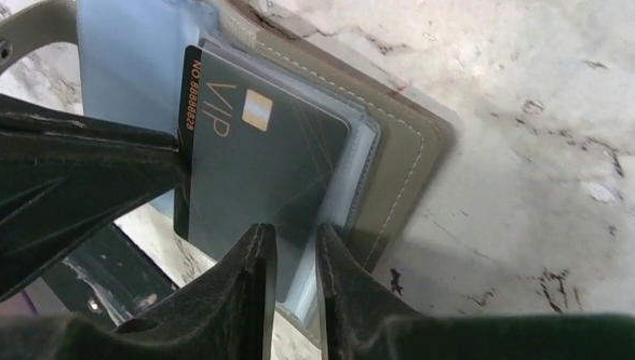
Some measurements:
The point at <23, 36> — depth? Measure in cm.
18.8 cm
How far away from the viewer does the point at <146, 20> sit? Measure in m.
0.153 m
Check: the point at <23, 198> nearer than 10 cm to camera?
no
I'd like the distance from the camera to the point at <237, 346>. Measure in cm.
8.0 cm
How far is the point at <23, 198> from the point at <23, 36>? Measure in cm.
8.8 cm
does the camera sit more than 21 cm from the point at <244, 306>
no
